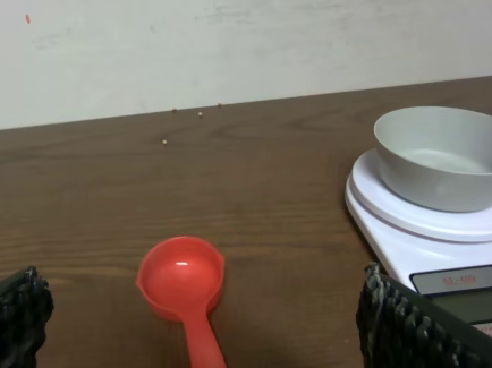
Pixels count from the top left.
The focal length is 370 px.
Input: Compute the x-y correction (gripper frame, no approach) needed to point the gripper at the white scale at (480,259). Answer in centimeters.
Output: You'd move 20 cm right and 11 cm down.
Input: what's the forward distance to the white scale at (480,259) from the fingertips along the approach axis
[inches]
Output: Something like 6 in.
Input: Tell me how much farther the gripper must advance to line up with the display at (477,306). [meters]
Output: 0.11 m along the approach axis.
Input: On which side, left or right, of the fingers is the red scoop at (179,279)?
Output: The answer is left.
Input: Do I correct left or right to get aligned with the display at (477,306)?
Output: My answer: right.
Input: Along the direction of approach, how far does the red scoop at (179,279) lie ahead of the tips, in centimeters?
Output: Estimated 16 cm.
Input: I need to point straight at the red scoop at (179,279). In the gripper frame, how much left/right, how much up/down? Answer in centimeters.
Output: Move 2 cm left and 14 cm down.
